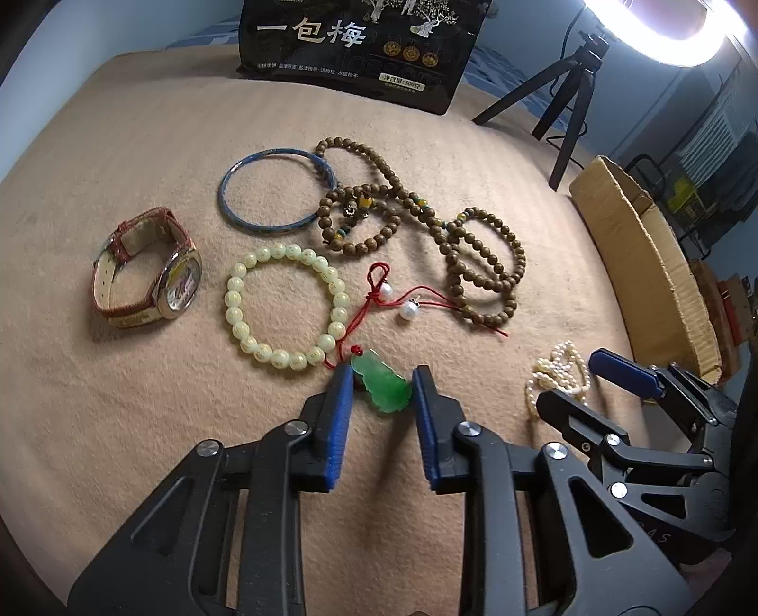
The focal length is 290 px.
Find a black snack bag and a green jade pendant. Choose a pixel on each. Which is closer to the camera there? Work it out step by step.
Black snack bag: at (403, 52), depth ≈ 21.0 cm
Green jade pendant: at (388, 388), depth ≈ 11.8 cm
Comparison: 11.8 < 21.0
Answer: green jade pendant
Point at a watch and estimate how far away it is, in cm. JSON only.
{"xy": [172, 292], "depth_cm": 9.9}
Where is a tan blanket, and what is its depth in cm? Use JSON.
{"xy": [198, 114], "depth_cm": 17.3}
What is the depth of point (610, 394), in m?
0.156
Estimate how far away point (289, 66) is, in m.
0.218
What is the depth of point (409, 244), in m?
0.162
